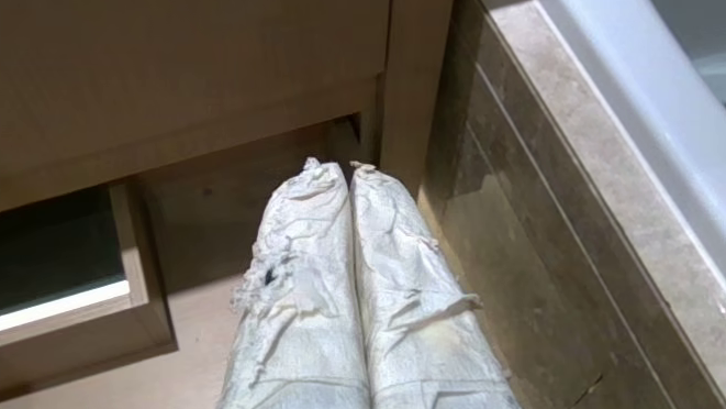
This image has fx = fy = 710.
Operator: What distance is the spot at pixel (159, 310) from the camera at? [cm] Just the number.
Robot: 70.9
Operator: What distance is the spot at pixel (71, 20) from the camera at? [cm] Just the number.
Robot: 50.6
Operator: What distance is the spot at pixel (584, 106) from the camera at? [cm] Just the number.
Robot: 56.9
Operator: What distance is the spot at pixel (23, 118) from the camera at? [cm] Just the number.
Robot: 56.4
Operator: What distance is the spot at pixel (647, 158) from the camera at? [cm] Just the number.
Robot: 53.9
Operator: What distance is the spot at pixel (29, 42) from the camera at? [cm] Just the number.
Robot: 50.6
